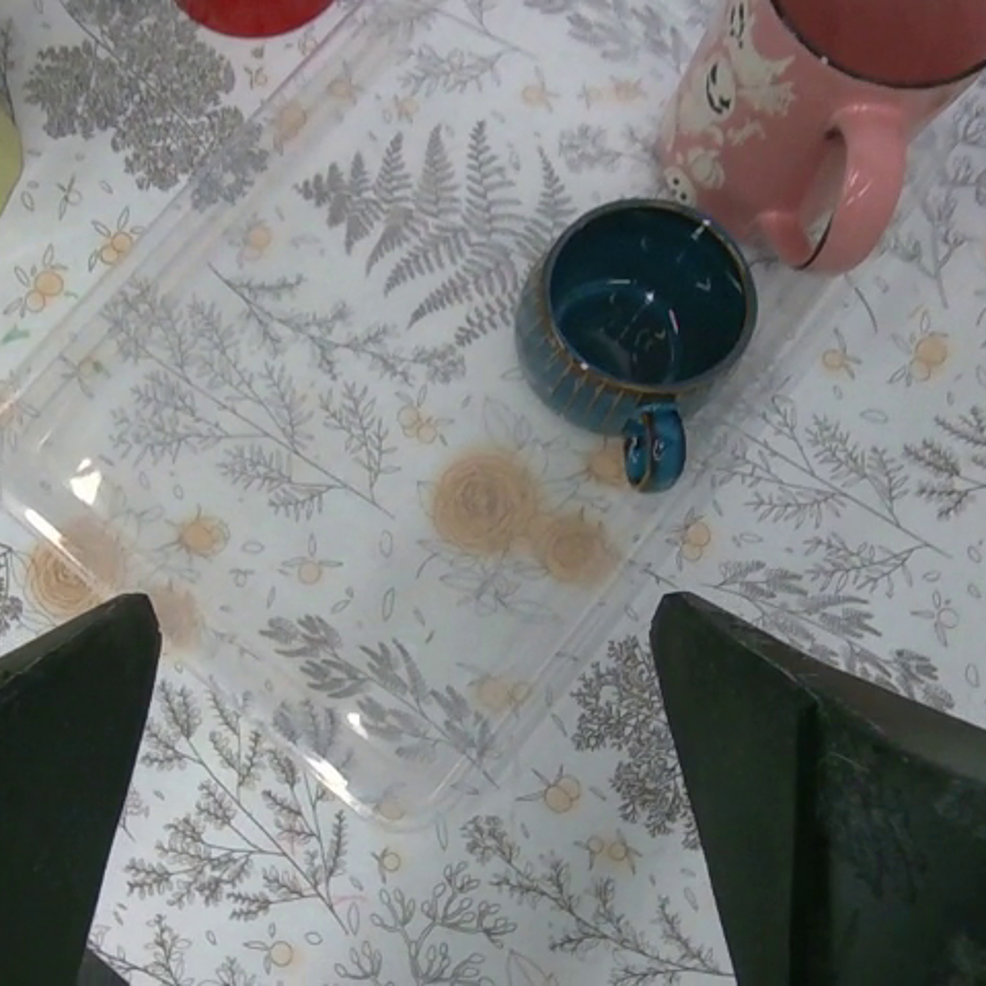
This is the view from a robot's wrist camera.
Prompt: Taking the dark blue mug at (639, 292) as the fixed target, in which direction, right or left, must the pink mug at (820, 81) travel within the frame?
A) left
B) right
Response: A

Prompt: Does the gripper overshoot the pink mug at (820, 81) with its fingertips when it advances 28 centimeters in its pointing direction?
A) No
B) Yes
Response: B

